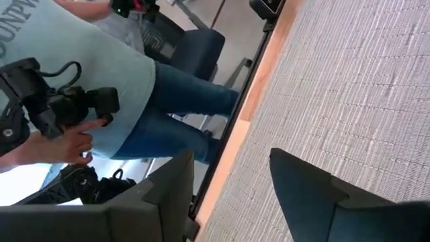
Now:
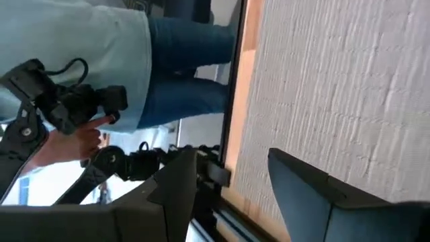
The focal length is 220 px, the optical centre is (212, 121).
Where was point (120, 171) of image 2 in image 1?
[85, 198]
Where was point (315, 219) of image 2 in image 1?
on the gripper
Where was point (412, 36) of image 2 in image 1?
[372, 158]
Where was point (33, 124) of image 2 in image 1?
[16, 125]
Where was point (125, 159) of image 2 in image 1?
[95, 185]
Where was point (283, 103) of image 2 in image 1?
[263, 177]
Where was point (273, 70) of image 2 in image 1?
[261, 145]
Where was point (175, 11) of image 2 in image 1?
[184, 55]
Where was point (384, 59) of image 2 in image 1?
[350, 168]
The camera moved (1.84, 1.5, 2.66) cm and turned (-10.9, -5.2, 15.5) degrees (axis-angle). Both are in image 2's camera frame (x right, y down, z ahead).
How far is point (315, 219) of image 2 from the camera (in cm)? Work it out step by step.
In image 1: it moves with the camera, so can't triangulate
Estimated depth ≈ 6.7 cm
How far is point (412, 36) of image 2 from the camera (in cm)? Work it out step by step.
In image 1: (372, 158)
Lens distortion: small
With the camera's turn undone = (372, 158) rotated by (10.9, 5.2, -15.5) degrees = (404, 67)
Disparity in y = 67 - 36 = 31 px
Pixels from centre = 67 - 121 = -54 px
Depth = (focal length · move down - pixels from centre · move ahead) / disparity = (220 · 1.5 - (-54) · 2.66) / 31 = (330 - (-143.64)) / 31 = 473.64 / 31 = 15.3 cm
